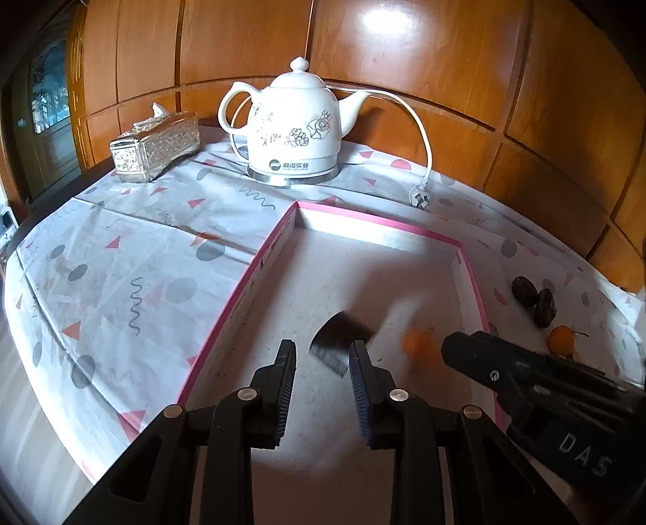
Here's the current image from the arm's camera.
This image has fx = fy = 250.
Operator: At what distance from the camera does the surface at (465, 419) appear? I need it in inches.
Robot: 2.4 inches
Operator: At what distance from the camera does the surface at (308, 75) appear? I need it in inches.
Robot: 10.4 inches
Operator: At what distance from the camera does the surface at (288, 145) appear? I need it in inches.
Robot: 11.9 inches
Operator: At what distance from the camera does the surface at (219, 225) appear? I need it in inches.
Robot: 10.1 inches
Operator: At what distance from the camera does the surface at (141, 368) appear? I need it in inches.
Robot: 5.4 inches
Operator: At what distance from the camera does the surface at (371, 264) appear? I need it in inches.
Robot: 9.2 inches
